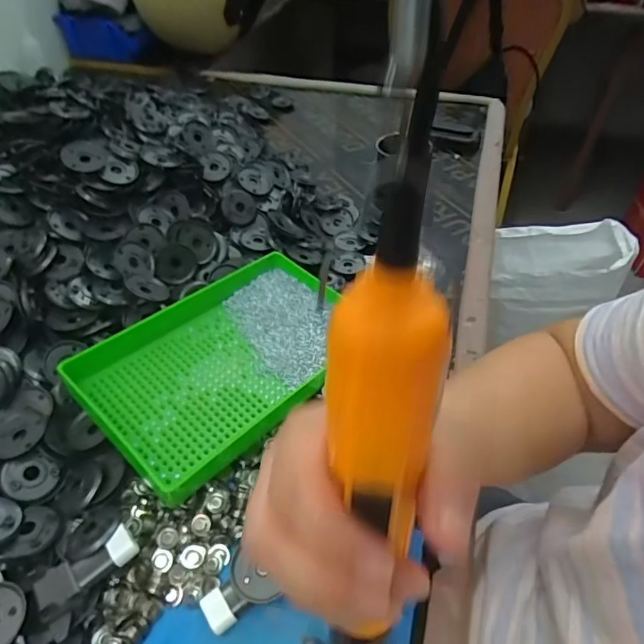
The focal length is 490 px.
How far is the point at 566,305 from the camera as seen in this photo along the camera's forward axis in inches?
30.79

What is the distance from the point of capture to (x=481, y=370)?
0.314 m

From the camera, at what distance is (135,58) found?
0.989m

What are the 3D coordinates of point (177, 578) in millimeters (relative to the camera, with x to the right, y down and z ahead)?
(-99, 176, 335)

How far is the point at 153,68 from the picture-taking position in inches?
39.56

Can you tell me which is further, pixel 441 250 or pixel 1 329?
pixel 441 250

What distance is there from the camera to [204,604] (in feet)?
1.060

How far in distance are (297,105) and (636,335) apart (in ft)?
2.571

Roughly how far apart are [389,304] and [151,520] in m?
0.306

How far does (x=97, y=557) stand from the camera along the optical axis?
0.326 metres

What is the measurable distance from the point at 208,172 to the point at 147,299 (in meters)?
0.198

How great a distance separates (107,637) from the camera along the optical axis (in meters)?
0.314

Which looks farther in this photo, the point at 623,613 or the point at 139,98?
the point at 139,98

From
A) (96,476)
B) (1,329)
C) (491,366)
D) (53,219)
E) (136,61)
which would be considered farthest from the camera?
(136,61)

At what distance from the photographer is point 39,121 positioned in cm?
52.1

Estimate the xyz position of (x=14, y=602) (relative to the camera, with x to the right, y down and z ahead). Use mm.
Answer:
(-195, 177, 309)

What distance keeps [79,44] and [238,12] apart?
369 millimetres

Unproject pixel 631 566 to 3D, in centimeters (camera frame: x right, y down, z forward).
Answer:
(14.3, 11.3, 22.6)

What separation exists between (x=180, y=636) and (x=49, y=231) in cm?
36.9

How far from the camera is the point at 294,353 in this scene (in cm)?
45.1

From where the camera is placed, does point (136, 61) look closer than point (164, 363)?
No

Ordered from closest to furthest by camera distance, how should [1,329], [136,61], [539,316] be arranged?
1. [1,329]
2. [539,316]
3. [136,61]

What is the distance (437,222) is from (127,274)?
16.00 inches
